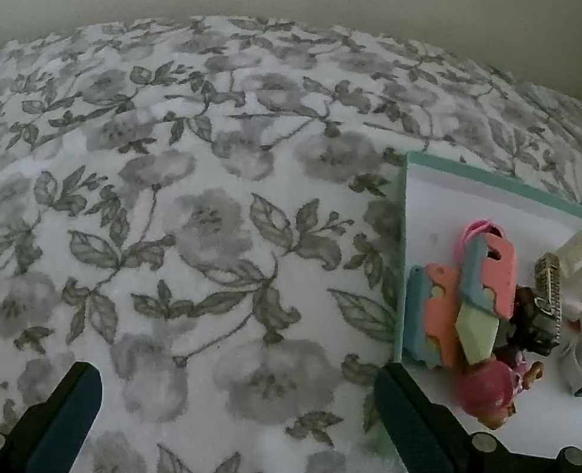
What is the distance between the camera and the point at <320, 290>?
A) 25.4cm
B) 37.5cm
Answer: A
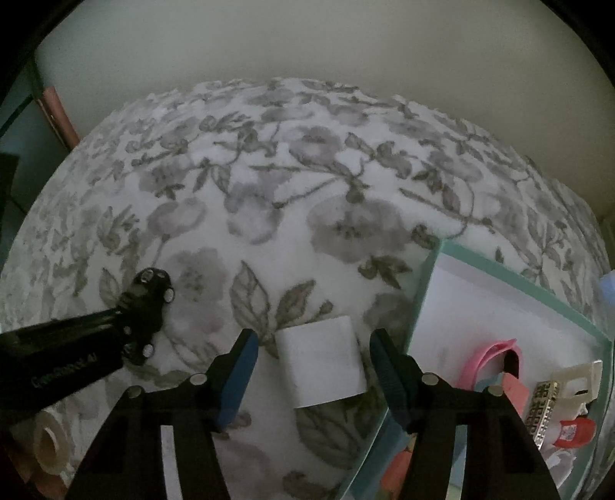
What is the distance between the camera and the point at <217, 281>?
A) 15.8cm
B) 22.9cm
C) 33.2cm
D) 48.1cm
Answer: A
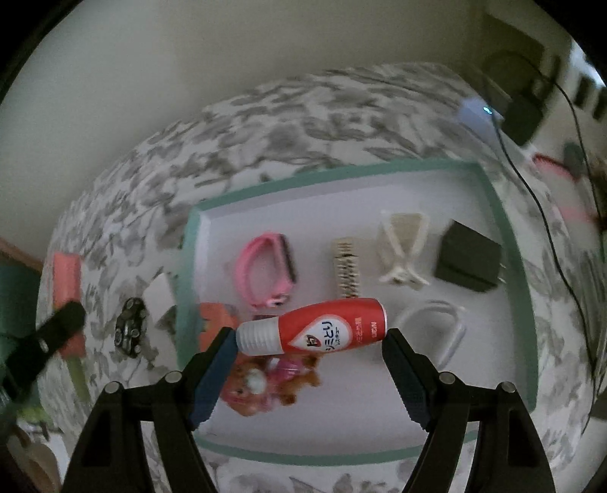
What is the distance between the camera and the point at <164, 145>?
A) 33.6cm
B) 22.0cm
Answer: A
